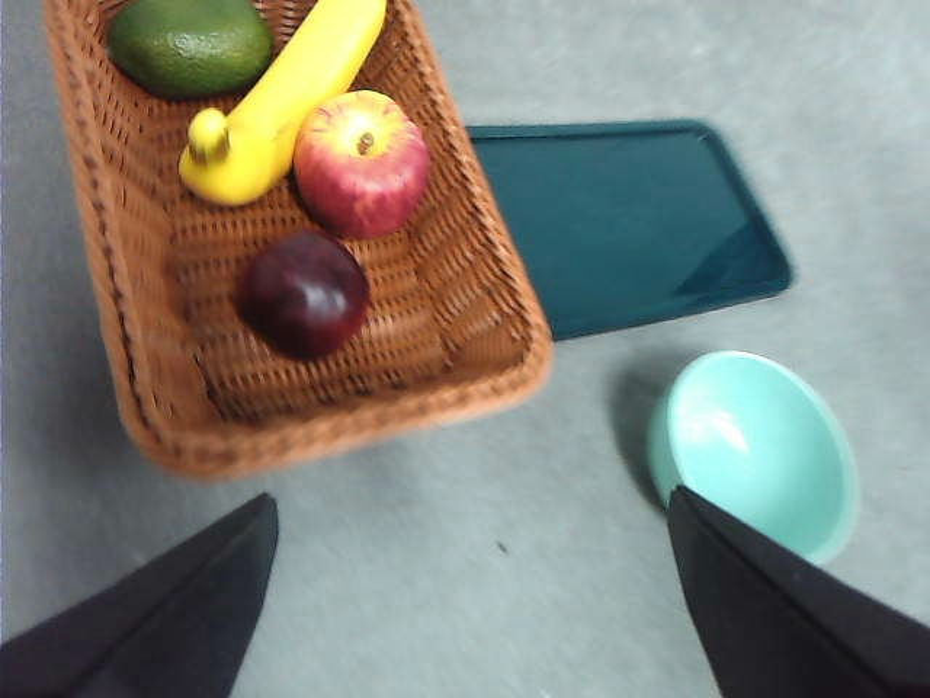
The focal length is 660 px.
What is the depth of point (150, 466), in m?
0.31
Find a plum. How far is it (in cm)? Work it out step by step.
Location: (302, 295)
Endpoints: (261, 252), (347, 338)
Size in pixels = √((347 - 261)² + (338 - 252)²) = 122 px
Physical size ≈ 5.5 cm
Depth = focal length · physical size / size in pixels = 660 · 5.5 / 122 = 29.8 cm
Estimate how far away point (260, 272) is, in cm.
29.9
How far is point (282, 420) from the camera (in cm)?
30.8
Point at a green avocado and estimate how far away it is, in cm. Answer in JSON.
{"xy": [191, 44], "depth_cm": 34.3}
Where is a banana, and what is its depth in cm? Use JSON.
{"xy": [284, 95], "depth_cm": 34.7}
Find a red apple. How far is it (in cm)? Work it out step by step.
Location: (361, 163)
Endpoints: (313, 214), (409, 117)
Size in pixels = √((409 - 313)² + (214 - 117)²) = 136 px
Physical size ≈ 7.1 cm
Depth = focal length · physical size / size in pixels = 660 · 7.1 / 136 = 34.5 cm
